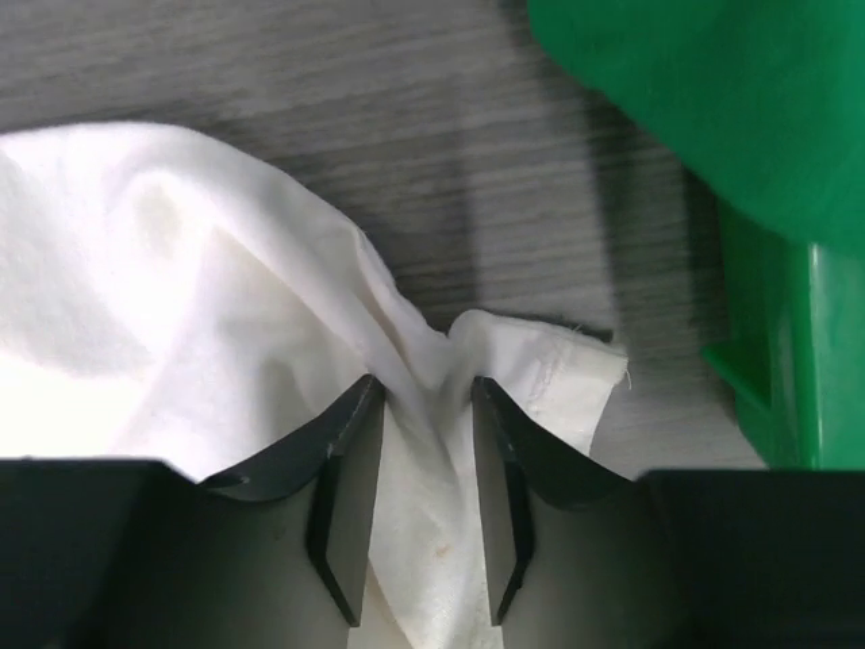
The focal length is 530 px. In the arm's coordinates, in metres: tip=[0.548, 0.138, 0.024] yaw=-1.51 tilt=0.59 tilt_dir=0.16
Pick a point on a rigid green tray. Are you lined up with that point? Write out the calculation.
Rigid green tray: at (798, 365)
Going straight down, the gripper lands at: (424, 387)
Error right in the picture ≈ 0.066 m
Error up in the picture ≈ 0.029 m
Picture right, in the arm's axes = (cos(yaw), sin(yaw)) = (cos(-1.51), sin(-1.51)) = (0.061, -0.998)
Picture up, in the arm's axes = (-sin(yaw), cos(yaw)) = (0.998, 0.061)
Move = error right × picture right + error up × picture up = 0.066 × (0.061, -0.998) + 0.029 × (0.998, 0.061) = (0.033, -0.064) m
New position = tip + move = (0.548, 0.138) + (0.033, -0.064) = (0.581, 0.074) m
Length of the move = √(0.033² + (-0.064)²) = 0.072 m
Lined up (within 0.02 m)? 0.072 ≥ 0.02, so no
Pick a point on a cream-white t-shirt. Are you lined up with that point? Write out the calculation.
Cream-white t-shirt: at (176, 311)
Going straight down, the gripper lands at: (424, 387)
Error right in the picture ≈ -0.066 m
Error up in the picture ≈ 0.022 m
Picture right, in the arm's axes = (cos(yaw), sin(yaw)) = (cos(-1.51), sin(-1.51)) = (0.061, -0.998)
Picture up, in the arm's axes = (-sin(yaw), cos(yaw)) = (0.998, 0.061)
Move = error right × picture right + error up × picture up = -0.066 × (0.061, -0.998) + 0.022 × (0.998, 0.061) = (0.018, 0.067) m
New position = tip + move = (0.548, 0.138) + (0.018, 0.067) = (0.566, 0.205) m
Length of the move = √(0.018² + 0.067²) = 0.069 m
Lined up (within 0.02 m)? 0.069 ≥ 0.02, so no
